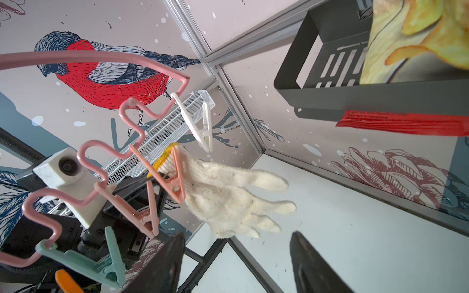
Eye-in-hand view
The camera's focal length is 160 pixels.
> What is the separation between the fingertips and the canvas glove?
121 millimeters
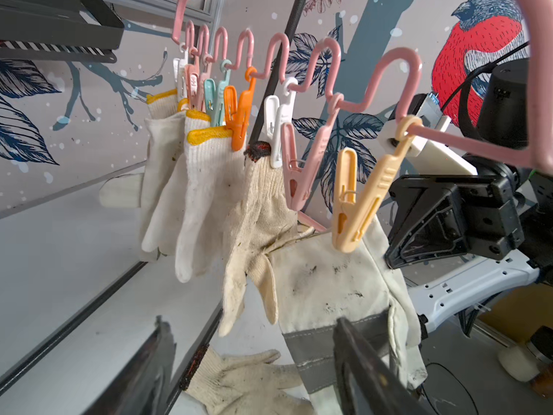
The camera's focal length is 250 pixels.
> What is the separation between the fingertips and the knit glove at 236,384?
391 millimeters
